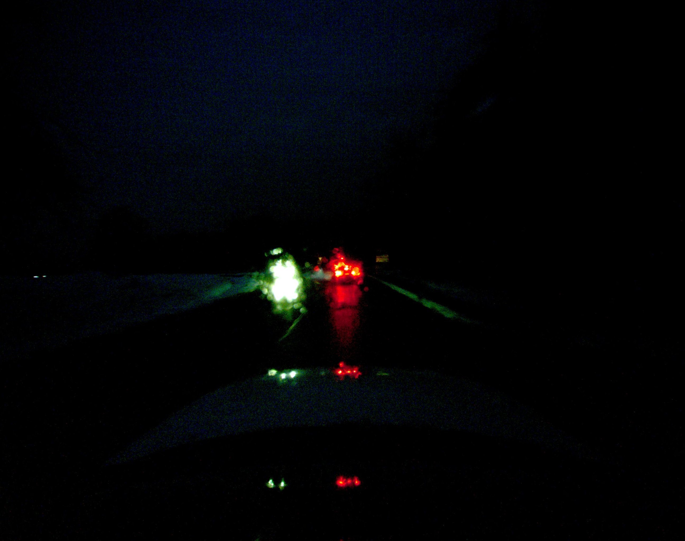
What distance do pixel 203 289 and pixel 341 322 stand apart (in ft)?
47.7

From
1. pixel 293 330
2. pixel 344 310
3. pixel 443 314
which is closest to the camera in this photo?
pixel 293 330

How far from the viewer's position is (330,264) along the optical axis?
31106mm

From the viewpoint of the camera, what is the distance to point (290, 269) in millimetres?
36470

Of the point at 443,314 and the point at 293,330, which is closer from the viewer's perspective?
the point at 293,330

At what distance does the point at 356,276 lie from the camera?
2364cm

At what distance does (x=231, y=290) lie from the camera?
19781 millimetres

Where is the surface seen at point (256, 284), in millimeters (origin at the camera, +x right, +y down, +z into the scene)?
(-8310, 1408, 23480)

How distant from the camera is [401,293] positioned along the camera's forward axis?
13.9 meters

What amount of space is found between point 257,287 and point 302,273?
9.72m

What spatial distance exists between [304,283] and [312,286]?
1084 millimetres

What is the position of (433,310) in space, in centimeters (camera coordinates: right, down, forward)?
(300, 142, 892)

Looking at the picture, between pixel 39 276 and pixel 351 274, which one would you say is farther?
pixel 39 276

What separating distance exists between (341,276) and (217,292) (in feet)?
33.7

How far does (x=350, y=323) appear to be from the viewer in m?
6.97

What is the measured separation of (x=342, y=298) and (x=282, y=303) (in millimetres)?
2928

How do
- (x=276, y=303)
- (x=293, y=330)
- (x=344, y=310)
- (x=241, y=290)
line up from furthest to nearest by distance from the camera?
1. (x=241, y=290)
2. (x=276, y=303)
3. (x=344, y=310)
4. (x=293, y=330)

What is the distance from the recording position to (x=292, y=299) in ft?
41.4

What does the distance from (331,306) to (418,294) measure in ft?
15.5

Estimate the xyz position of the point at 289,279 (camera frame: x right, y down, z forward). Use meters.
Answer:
(-8.13, 1.42, 36.21)

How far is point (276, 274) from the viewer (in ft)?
118

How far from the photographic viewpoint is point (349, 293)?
14.4 meters

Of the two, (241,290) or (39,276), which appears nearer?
(241,290)
